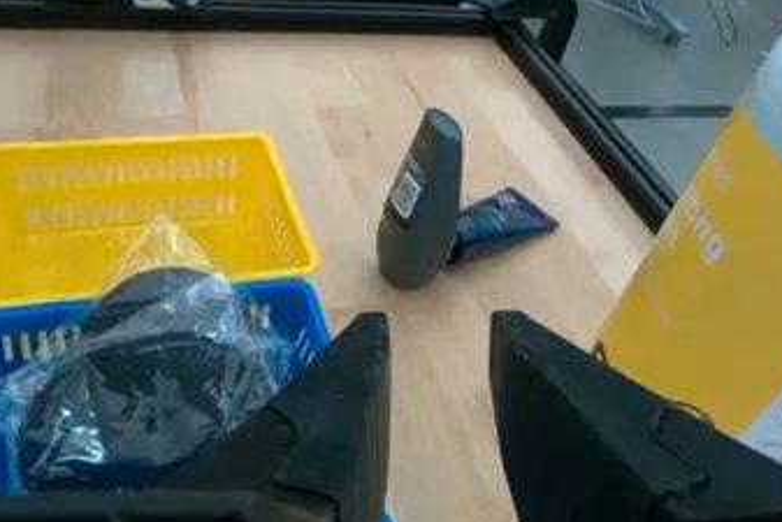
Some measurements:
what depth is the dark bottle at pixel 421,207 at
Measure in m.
0.398 m
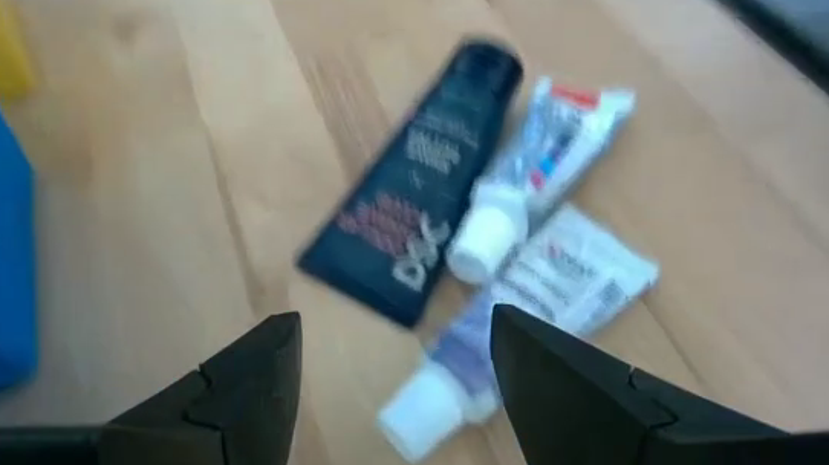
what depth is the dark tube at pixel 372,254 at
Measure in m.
0.164 m
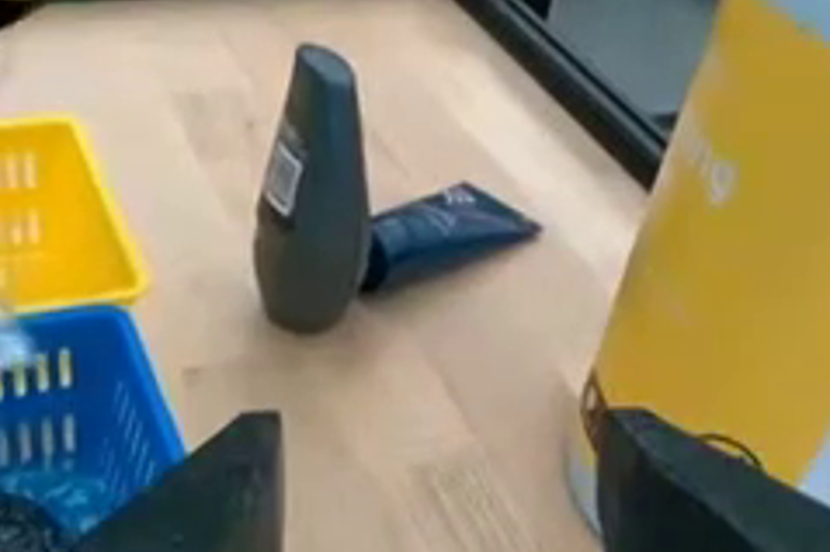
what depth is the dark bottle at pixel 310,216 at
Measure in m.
0.398 m
